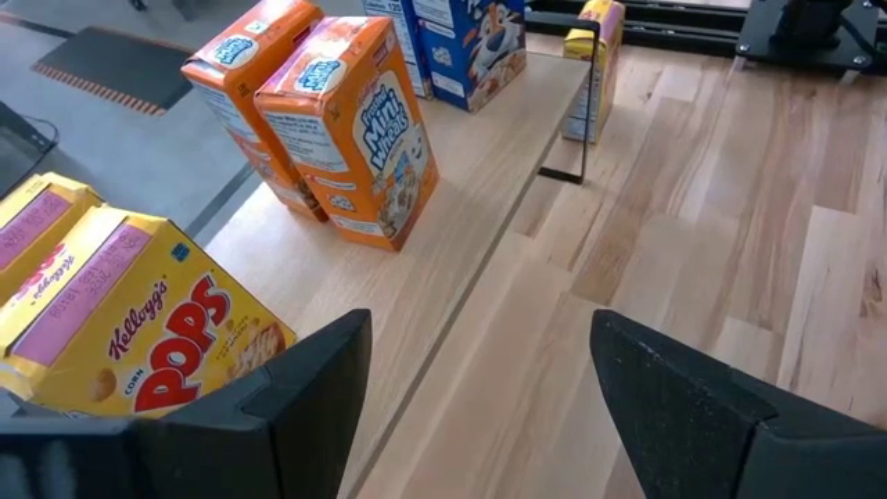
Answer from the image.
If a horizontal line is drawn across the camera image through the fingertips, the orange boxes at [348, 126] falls above it.
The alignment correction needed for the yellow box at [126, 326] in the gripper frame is 14 centimeters to the left and 3 centimeters down.
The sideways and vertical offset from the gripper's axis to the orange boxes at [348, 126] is 6 centimeters to the left and 4 centimeters up.
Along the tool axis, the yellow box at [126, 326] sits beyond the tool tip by 6 centimeters.
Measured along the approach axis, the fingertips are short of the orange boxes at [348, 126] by 13 centimeters.
